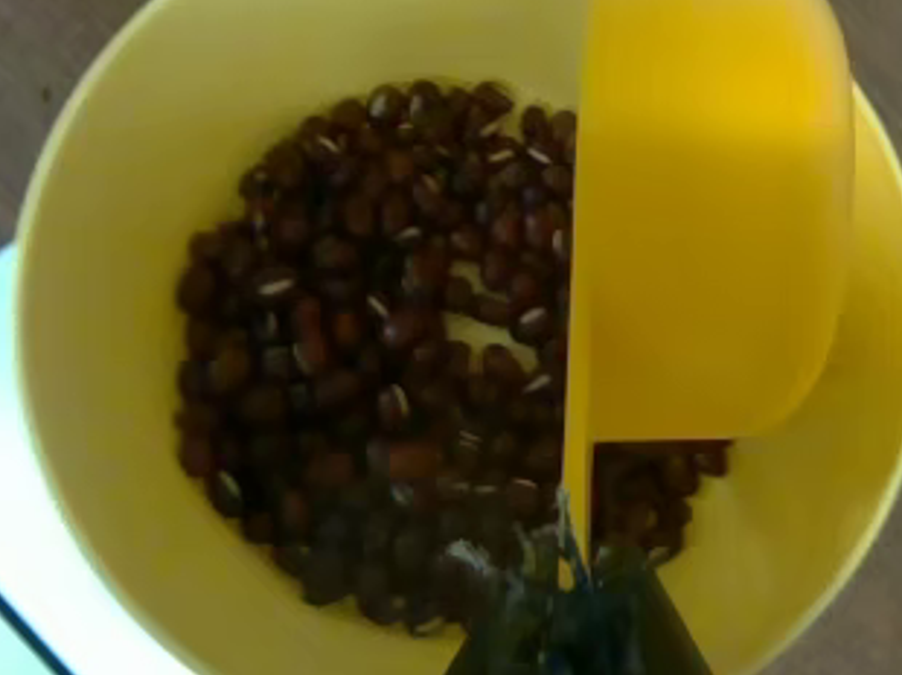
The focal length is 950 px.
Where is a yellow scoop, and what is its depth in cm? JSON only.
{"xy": [711, 190], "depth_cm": 10.9}
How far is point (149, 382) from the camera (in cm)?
13.4
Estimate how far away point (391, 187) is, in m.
0.158
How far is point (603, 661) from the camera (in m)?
0.071
